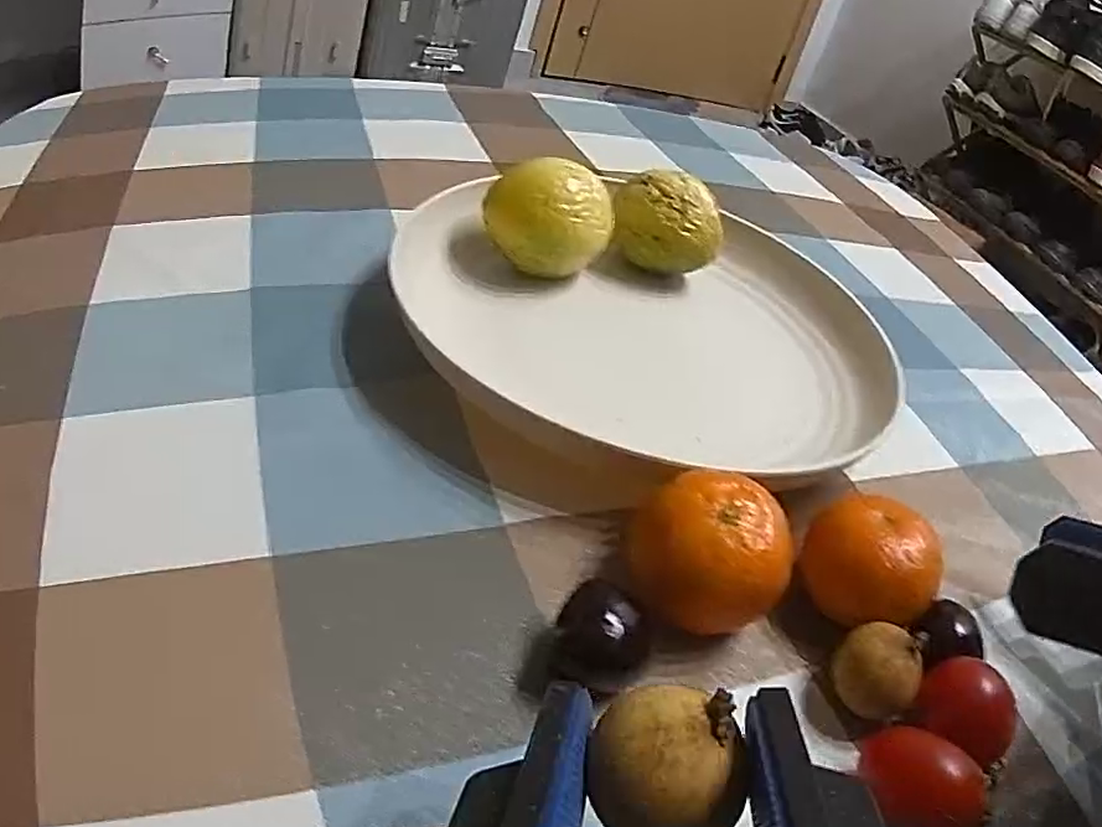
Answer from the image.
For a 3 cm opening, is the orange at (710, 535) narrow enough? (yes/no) no
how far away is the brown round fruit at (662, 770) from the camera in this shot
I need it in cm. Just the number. 11.4
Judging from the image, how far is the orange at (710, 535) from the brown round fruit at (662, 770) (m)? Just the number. 0.078
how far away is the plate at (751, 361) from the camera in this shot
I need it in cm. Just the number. 30.5
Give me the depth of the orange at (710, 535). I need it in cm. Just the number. 18.3
